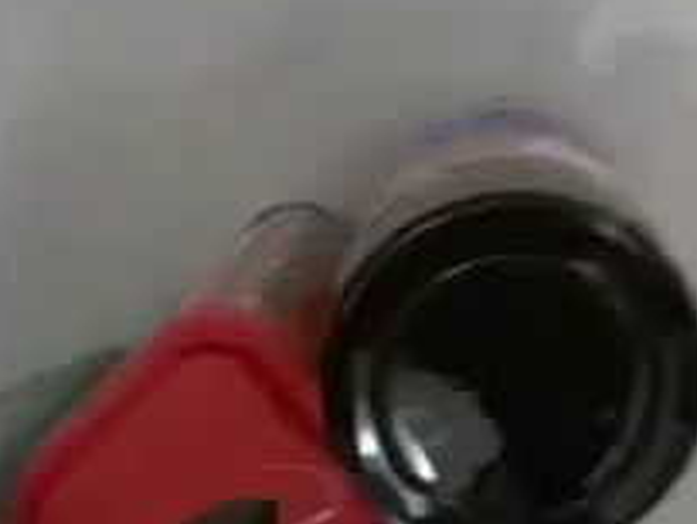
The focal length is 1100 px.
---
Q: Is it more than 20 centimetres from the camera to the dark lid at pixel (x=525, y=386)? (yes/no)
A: no
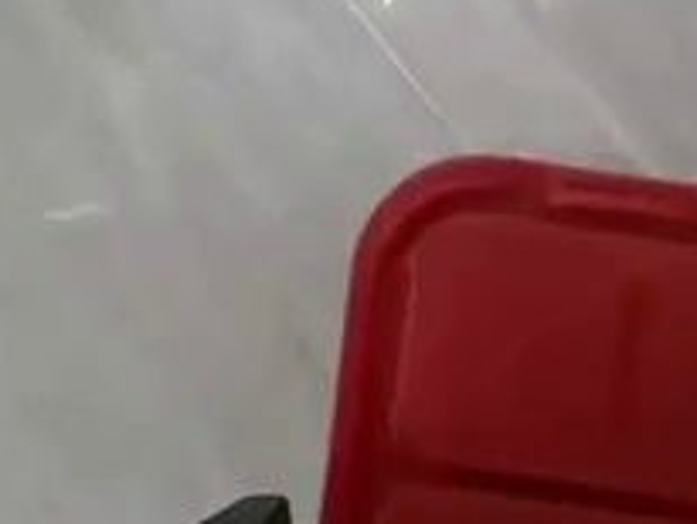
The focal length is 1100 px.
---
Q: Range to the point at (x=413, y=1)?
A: 17.2 centimetres
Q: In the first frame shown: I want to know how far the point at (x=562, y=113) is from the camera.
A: 21.4 centimetres
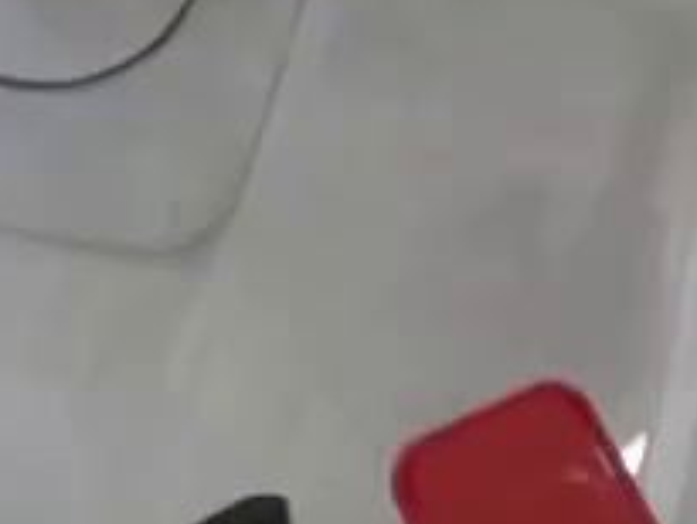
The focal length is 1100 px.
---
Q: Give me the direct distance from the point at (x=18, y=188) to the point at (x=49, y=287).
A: 3.6 centimetres
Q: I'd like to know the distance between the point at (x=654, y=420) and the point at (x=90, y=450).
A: 16.3 centimetres
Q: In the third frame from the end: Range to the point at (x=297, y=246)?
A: 19.6 centimetres
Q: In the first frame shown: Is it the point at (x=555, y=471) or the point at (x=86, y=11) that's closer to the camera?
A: the point at (x=555, y=471)
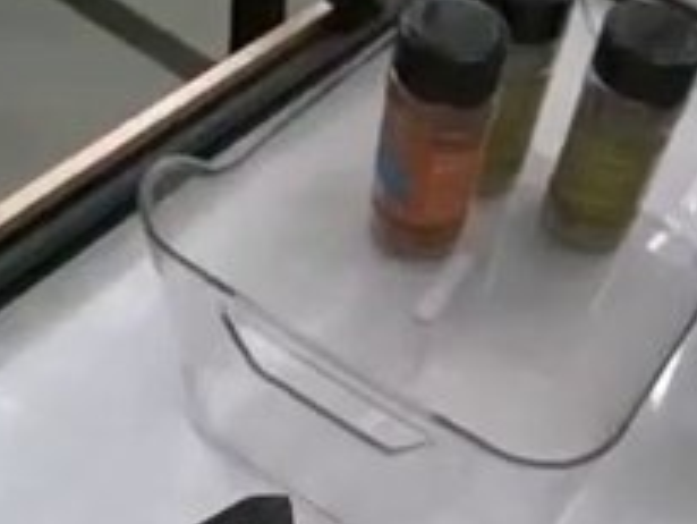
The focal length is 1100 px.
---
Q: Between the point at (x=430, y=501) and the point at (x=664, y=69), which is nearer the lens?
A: the point at (x=430, y=501)
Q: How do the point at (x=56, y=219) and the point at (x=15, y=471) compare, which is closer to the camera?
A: the point at (x=15, y=471)
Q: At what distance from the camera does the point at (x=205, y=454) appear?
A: 41.9 centimetres
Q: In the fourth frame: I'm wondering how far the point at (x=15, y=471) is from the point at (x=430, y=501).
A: 15.4 centimetres
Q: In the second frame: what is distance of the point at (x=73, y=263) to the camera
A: 18.2 centimetres
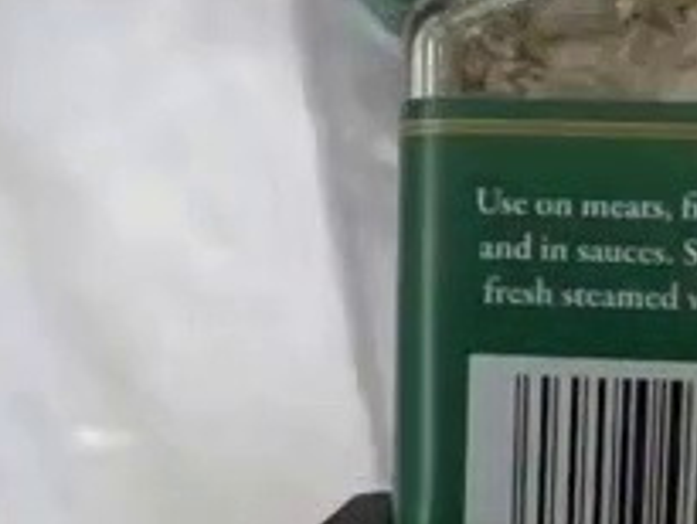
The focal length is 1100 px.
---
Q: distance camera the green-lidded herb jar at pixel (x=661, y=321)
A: 8.2 centimetres
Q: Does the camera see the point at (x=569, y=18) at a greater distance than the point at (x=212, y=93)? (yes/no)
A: no
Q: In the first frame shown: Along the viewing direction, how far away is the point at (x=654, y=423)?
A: 13.3 centimetres
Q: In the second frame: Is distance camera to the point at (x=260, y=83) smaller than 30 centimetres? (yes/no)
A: yes
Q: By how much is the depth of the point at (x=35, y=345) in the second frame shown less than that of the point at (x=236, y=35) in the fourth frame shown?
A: 47.1 centimetres
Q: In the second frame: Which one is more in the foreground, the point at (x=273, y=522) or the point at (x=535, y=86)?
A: the point at (x=273, y=522)
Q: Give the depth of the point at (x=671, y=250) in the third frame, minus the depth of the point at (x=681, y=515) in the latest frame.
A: 25.6 centimetres
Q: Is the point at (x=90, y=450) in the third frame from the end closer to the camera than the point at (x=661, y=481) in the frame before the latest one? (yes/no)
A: yes
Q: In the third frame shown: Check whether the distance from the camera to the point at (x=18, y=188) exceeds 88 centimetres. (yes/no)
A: no
